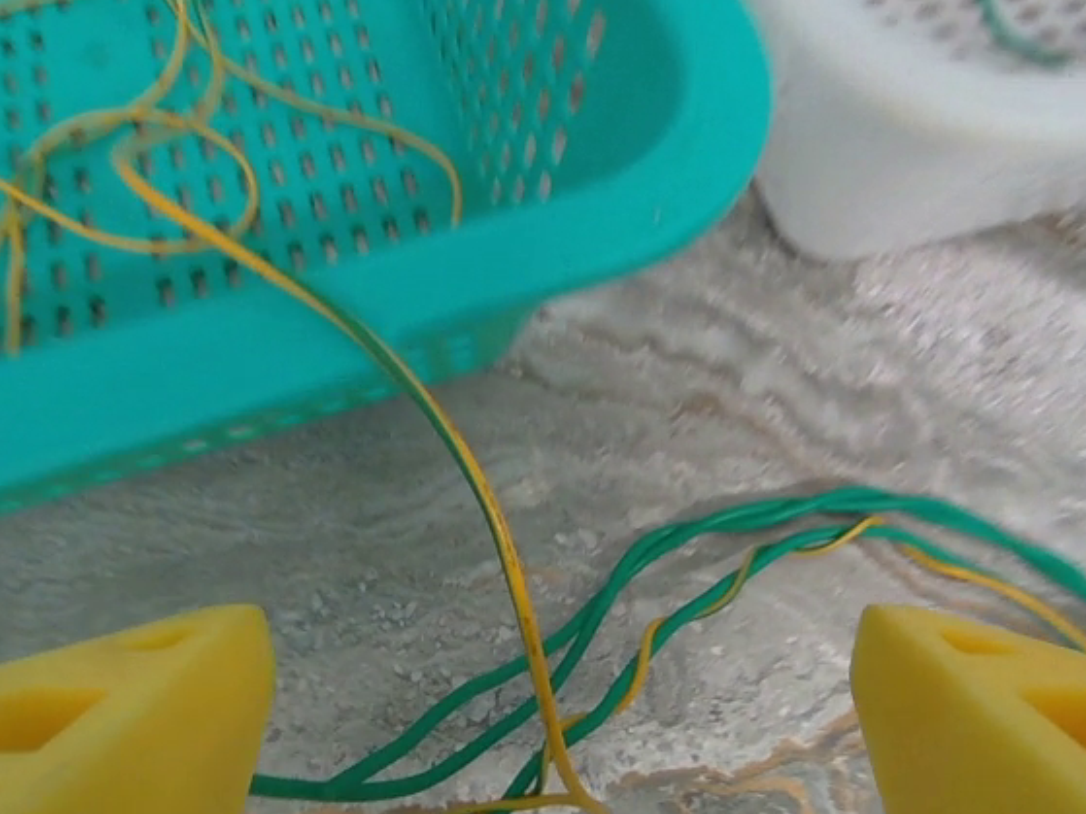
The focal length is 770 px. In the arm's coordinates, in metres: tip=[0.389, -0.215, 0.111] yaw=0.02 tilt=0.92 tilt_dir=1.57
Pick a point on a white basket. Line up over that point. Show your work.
White basket: at (917, 133)
Spot straight below the gripper: (551, 694)
Offset right in the image ≈ 0.050 m
Offset up in the image ≈ 0.067 m
Image right, in the arm's axes = (cos(yaw), sin(yaw)) = (cos(0.02), sin(0.02)) = (1.000, 0.020)
Image up, in the arm's axes = (-sin(yaw), cos(yaw)) = (-0.020, 1.000)
Move = offset right · image right + offset up · image up = 0.050 · (1.000, 0.020) + 0.067 · (-0.020, 1.000) = (0.049, 0.068) m
New position = tip + move = (0.389, -0.215) + (0.049, 0.068) = (0.438, -0.147) m
Length of the move = √(0.049² + 0.068²) = 0.084 m
Lined up already (within 0.02 m)? 0.084 ≥ 0.02, so no
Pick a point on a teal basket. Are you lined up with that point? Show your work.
Teal basket: at (564, 39)
Spot straight below the gripper: (551, 694)
Offset right in the image ≈ 0.001 m
Offset up in the image ≈ 0.108 m
Image right, in the arm's axes = (cos(yaw), sin(yaw)) = (cos(0.02), sin(0.02)) = (1.000, 0.020)
Image up, in the arm's axes = (-sin(yaw), cos(yaw)) = (-0.020, 1.000)
Move = offset right · image right + offset up · image up = 0.001 · (1.000, 0.020) + 0.108 · (-0.020, 1.000) = (-0.001, 0.108) m
New position = tip + move = (0.389, -0.215) + (-0.001, 0.108) = (0.388, -0.107) m
Length of the move = √((-0.001)² + 0.108²) = 0.108 m
Lined up (within 0.02 m)? 0.108 ≥ 0.02, so no
